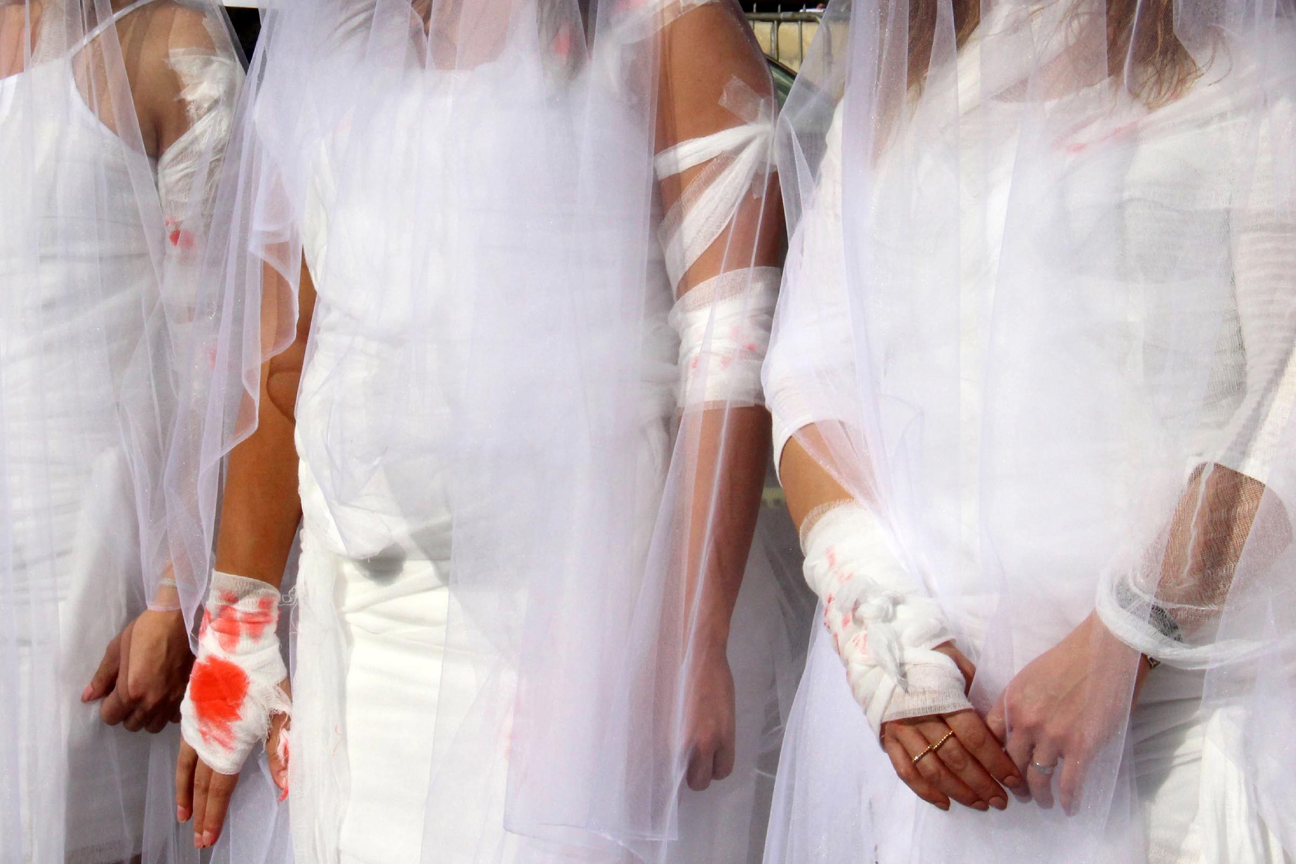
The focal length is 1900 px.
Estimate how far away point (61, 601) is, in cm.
158.0
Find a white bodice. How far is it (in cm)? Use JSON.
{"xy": [418, 303], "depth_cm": 133.5}
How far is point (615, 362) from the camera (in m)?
1.324
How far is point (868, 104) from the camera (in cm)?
123.4
